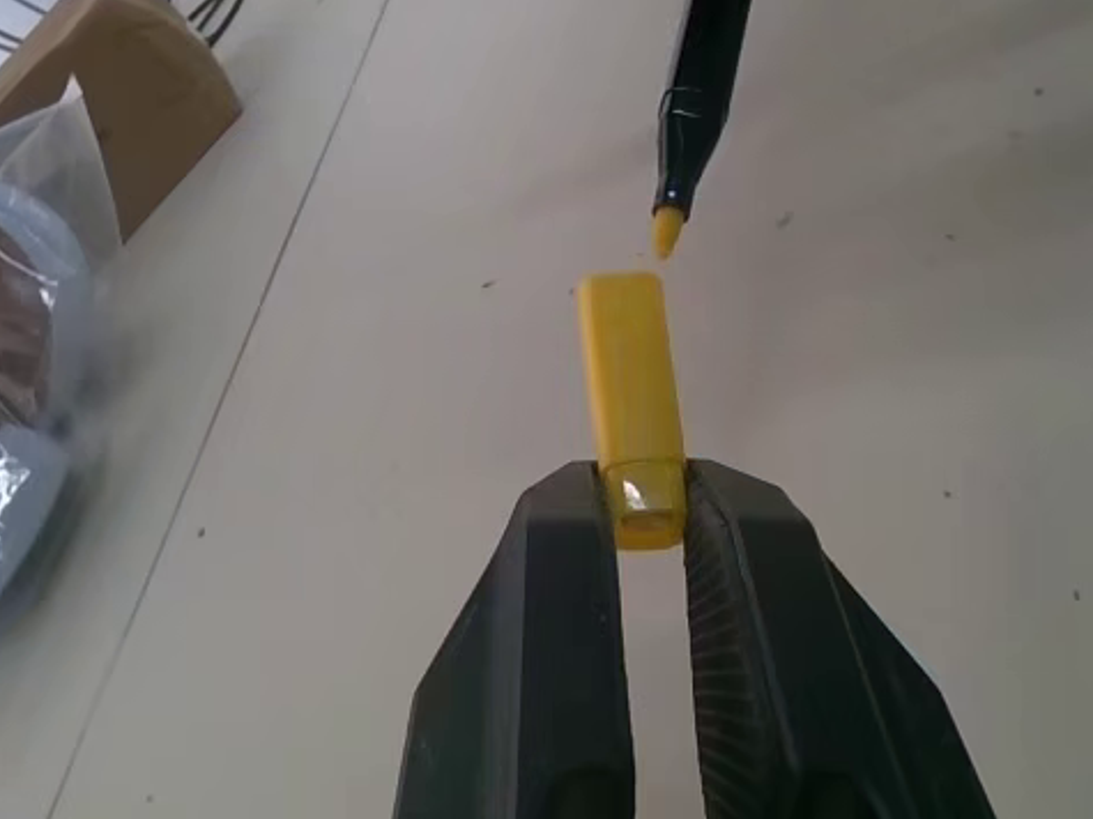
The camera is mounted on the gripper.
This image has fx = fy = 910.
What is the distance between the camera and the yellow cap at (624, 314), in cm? 10.6
